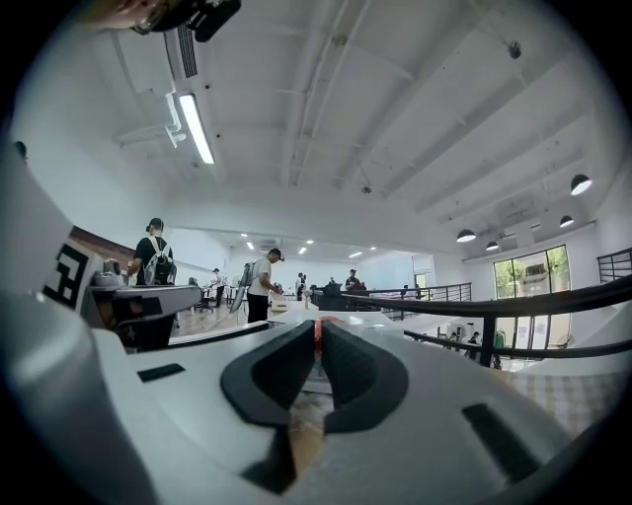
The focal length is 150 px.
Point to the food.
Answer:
(318, 333)

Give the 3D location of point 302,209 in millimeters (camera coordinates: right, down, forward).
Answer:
(-338, -917, 3483)

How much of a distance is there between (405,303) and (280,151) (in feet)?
10.058

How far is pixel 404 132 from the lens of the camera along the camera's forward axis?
82.64 inches

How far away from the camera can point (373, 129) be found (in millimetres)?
2130

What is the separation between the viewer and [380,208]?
410.6cm

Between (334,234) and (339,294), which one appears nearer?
(339,294)

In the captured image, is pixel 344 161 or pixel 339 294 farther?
pixel 344 161

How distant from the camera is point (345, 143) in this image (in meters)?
2.446

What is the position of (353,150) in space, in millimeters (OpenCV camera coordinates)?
(725, -1952, 2618)

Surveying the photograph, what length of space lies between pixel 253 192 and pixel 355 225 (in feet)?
8.814

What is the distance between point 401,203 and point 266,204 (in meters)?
4.054

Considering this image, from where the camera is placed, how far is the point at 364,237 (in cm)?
381.6

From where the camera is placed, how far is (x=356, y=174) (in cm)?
322.6

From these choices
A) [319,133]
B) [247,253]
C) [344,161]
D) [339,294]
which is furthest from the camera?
[247,253]

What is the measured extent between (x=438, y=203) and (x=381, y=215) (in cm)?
199.4

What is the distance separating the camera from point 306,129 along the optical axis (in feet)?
6.789

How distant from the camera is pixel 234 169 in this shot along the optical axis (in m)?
2.858
